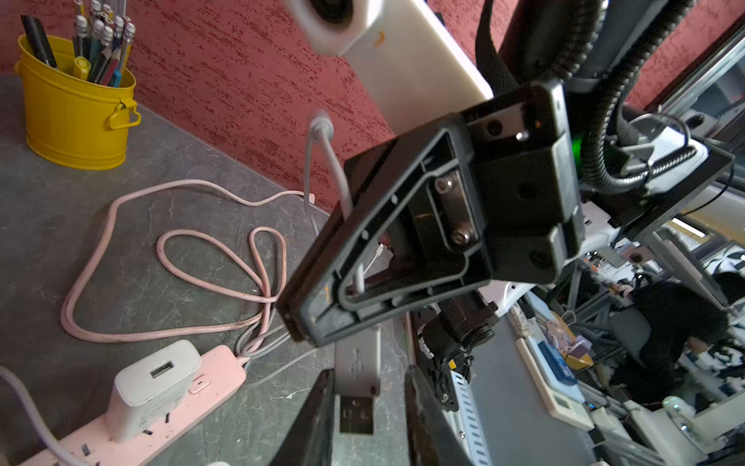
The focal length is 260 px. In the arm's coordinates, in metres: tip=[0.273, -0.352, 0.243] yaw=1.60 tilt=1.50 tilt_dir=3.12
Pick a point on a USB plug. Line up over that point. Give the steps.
USB plug: pixel (356, 361)
Where the gripper would land: (369, 379)
Offset right in the image ~ -0.008 m
Offset up in the image ~ 0.001 m
Image right, in the arm's axes = (cos(yaw), sin(yaw)) = (cos(1.60), sin(1.60)) = (-0.029, 1.000)
Image up, in the arm's axes = (-sin(yaw), cos(yaw)) = (-1.000, -0.029)
Move = offset right * image right + offset up * image up = -0.008 * (-0.029, 1.000) + 0.001 * (-1.000, -0.029) = (-0.001, -0.008) m
Target = tip + move = (0.273, -0.352) + (-0.001, -0.008) = (0.272, -0.360) m
Distance to move = sqrt((-0.001)**2 + (-0.008)**2) = 0.008 m
Lined up already (within 0.02 m)? 0.008 < 0.02, so yes
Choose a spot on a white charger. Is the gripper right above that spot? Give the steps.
White charger: pixel (153, 383)
Where the gripper would land: (369, 379)
Offset right in the image ~ -0.082 m
Offset up in the image ~ 0.044 m
Image right, in the arm's axes = (cos(yaw), sin(yaw)) = (cos(1.60), sin(1.60)) = (-0.029, 1.000)
Image up, in the arm's axes = (-sin(yaw), cos(yaw)) = (-1.000, -0.029)
Move = offset right * image right + offset up * image up = -0.082 * (-0.029, 1.000) + 0.044 * (-1.000, -0.029) = (-0.042, -0.083) m
Target = tip + move = (0.273, -0.352) + (-0.042, -0.083) = (0.231, -0.435) m
Distance to move = sqrt((-0.042)**2 + (-0.083)**2) = 0.093 m
Lined up (within 0.02 m)? 0.093 >= 0.02, so no
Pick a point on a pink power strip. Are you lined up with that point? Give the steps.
Pink power strip: pixel (219, 365)
Where the gripper would land: (369, 379)
Offset right in the image ~ -0.048 m
Offset up in the image ~ 0.100 m
Image right, in the arm's axes = (cos(yaw), sin(yaw)) = (cos(1.60), sin(1.60)) = (-0.029, 1.000)
Image up, in the arm's axes = (-sin(yaw), cos(yaw)) = (-1.000, -0.029)
Move = offset right * image right + offset up * image up = -0.048 * (-0.029, 1.000) + 0.100 * (-1.000, -0.029) = (-0.099, -0.051) m
Target = tip + move = (0.273, -0.352) + (-0.099, -0.051) = (0.174, -0.403) m
Distance to move = sqrt((-0.099)**2 + (-0.051)**2) = 0.111 m
Lined up (within 0.02 m)? 0.111 >= 0.02, so no
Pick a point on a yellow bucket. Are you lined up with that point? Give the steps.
Yellow bucket: pixel (76, 116)
Where the gripper would land: (369, 379)
Offset right in the image ~ -0.314 m
Offset up in the image ~ 0.276 m
Image right, in the arm's axes = (cos(yaw), sin(yaw)) = (cos(1.60), sin(1.60)) = (-0.029, 1.000)
Image up, in the arm's axes = (-sin(yaw), cos(yaw)) = (-1.000, -0.029)
Move = offset right * image right + offset up * image up = -0.314 * (-0.029, 1.000) + 0.276 * (-1.000, -0.029) = (-0.267, -0.322) m
Target = tip + move = (0.273, -0.352) + (-0.267, -0.322) = (0.006, -0.674) m
Distance to move = sqrt((-0.267)**2 + (-0.322)**2) = 0.418 m
Lined up (within 0.02 m)? 0.418 >= 0.02, so no
